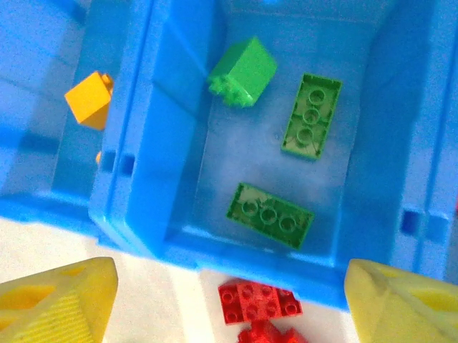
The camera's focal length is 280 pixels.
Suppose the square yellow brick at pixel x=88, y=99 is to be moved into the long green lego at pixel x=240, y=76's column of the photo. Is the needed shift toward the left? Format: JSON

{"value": "no"}

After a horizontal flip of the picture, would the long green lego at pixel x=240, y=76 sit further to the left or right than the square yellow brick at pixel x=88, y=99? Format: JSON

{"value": "left"}

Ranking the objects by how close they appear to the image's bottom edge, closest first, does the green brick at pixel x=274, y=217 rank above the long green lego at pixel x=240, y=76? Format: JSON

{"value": "yes"}

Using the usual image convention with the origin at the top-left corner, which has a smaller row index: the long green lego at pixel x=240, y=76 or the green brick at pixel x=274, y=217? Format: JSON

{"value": "the long green lego"}

